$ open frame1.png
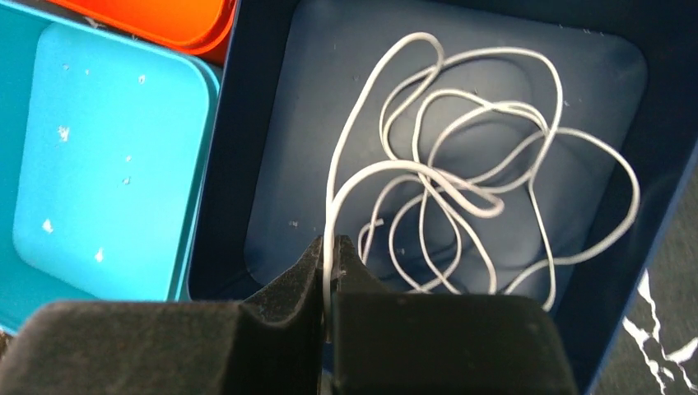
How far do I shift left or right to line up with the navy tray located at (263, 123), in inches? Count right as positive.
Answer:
-1.6
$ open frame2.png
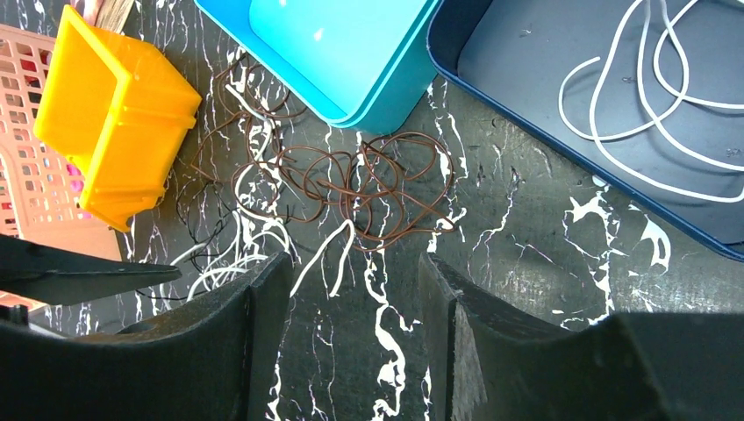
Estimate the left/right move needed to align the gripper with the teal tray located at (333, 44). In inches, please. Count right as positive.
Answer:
-0.8
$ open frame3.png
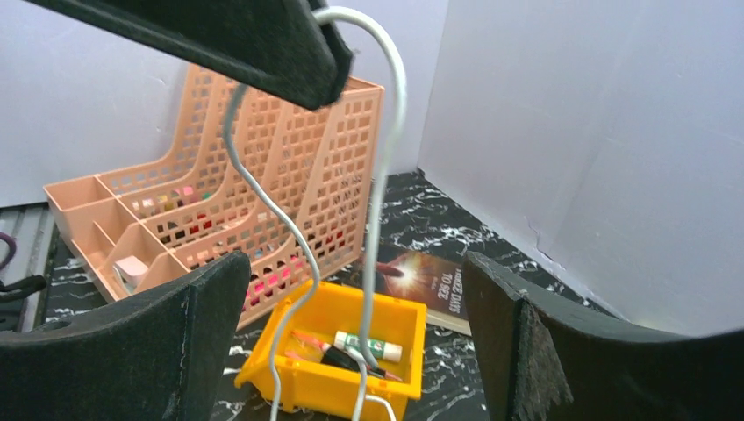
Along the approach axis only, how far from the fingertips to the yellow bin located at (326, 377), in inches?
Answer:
1.0
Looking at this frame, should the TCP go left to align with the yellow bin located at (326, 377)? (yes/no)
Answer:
Yes.
